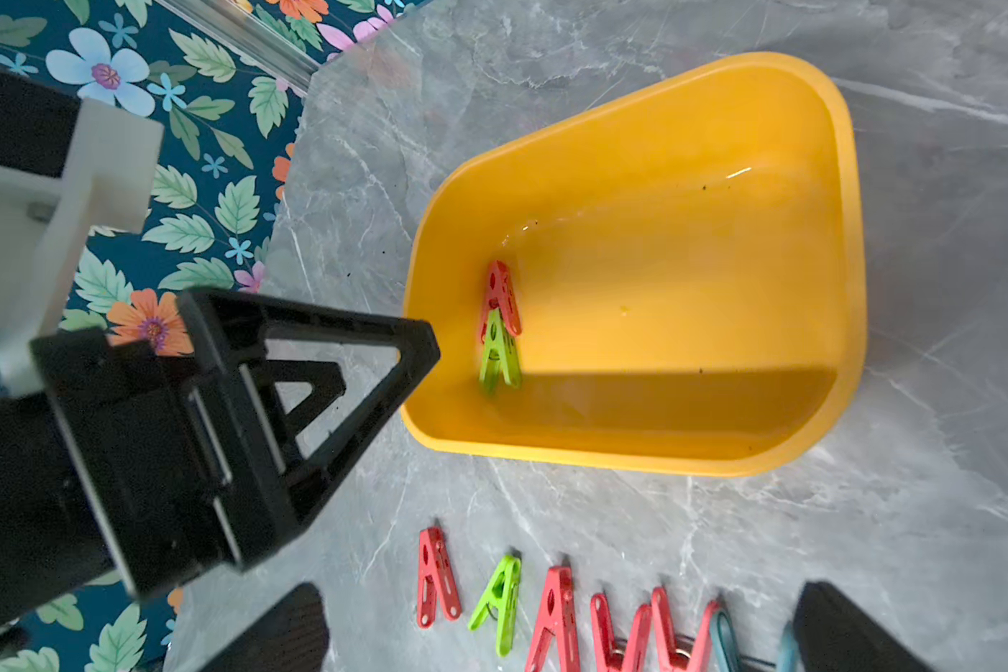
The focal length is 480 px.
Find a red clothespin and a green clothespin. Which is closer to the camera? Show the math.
Red clothespin: at (559, 594), depth ~ 25.9 cm
Green clothespin: at (501, 352), depth ~ 31.6 cm
Compare the depths: 25.9 < 31.6
Closer to the camera: red clothespin
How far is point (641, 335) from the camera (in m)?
0.273
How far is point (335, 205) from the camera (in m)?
0.534
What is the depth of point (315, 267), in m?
0.529
